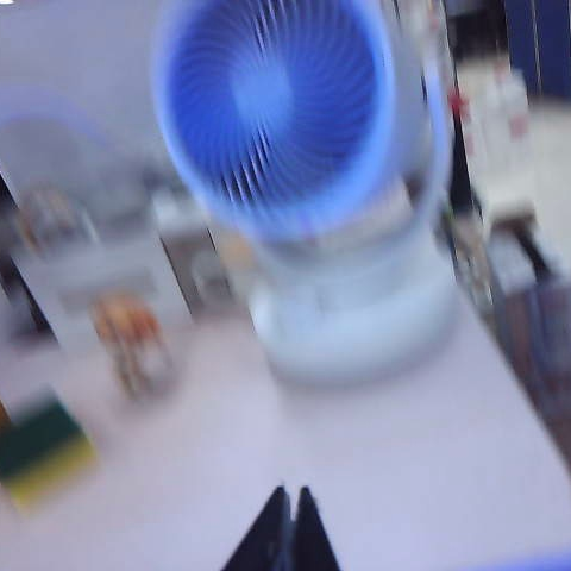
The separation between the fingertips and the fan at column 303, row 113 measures 13.6 in.
